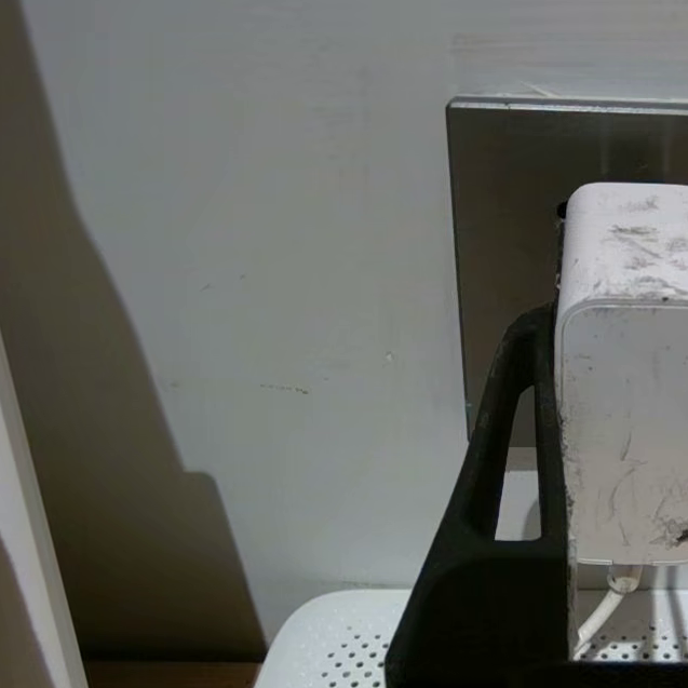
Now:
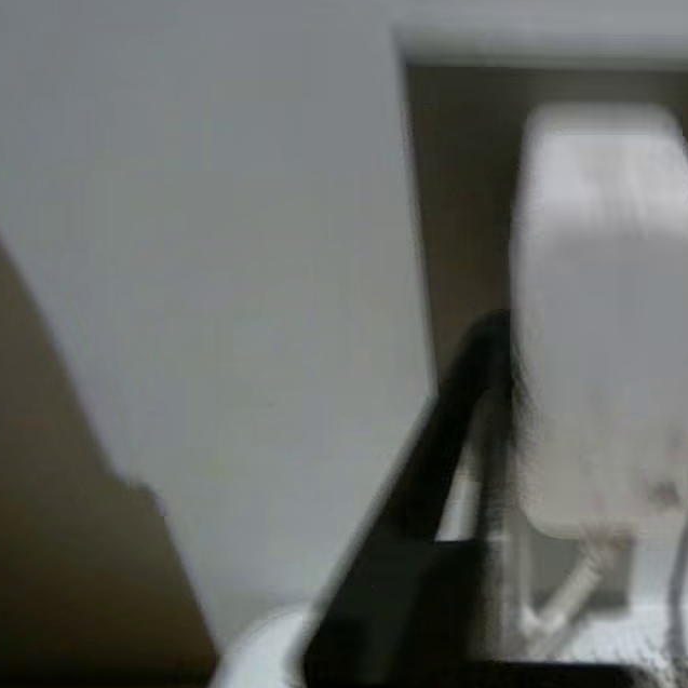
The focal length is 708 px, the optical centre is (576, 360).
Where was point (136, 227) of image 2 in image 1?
[214, 251]
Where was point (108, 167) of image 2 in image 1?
[193, 201]
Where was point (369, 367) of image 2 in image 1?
[407, 374]
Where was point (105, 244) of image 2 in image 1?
[186, 265]
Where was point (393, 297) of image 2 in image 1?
[430, 313]
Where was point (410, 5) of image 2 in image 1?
[452, 71]
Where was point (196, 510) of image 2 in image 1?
[249, 498]
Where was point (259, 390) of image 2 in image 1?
[310, 393]
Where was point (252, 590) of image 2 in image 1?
[297, 573]
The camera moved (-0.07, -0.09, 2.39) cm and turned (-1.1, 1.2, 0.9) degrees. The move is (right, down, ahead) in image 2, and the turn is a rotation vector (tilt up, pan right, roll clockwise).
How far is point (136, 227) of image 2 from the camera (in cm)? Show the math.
In image 1: (214, 251)
Lens distortion: small
Without the rotation = (214, 251) rotated by (1.1, -1.2, -0.9) degrees = (192, 242)
Parallax in x = 192 − 136 = 56 px
Pixels from centre = 192 − 576 = -384 px
Depth = (focal length × move right − pixels from centre × move ahead) / parallax = (708 × (-0.07) − (-384) × 2.39) / 56 = (-49.56 − (-917.76)) / 56 = 868.2 / 56 = 15.5 cm
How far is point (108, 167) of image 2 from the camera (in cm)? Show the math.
In image 1: (193, 201)
Lens distortion: small
Without the rotation = (193, 201) rotated by (1.1, -1.2, -0.9) degrees = (169, 191)
Parallax in x = 169 − 108 = 61 px
Pixels from centre = 169 − 576 = -407 px
Depth = (focal length × move right − pixels from centre × move ahead) / parallax = (708 × (-0.07) − (-407) × 2.39) / 61 = (-49.56 − (-972.73)) / 61 = 923.17 / 61 = 15.1 cm
